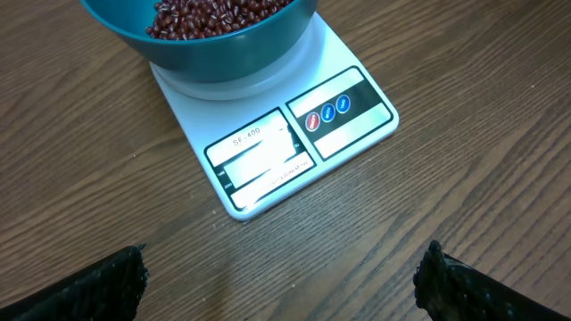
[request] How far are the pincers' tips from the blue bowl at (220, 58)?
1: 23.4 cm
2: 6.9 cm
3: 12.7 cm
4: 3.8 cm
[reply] 3
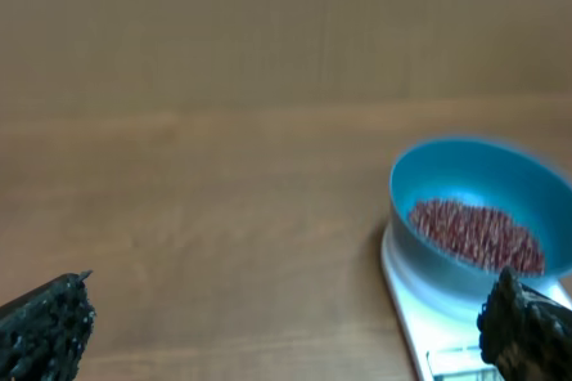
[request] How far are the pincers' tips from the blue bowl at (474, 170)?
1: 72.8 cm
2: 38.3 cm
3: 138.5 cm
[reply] 2
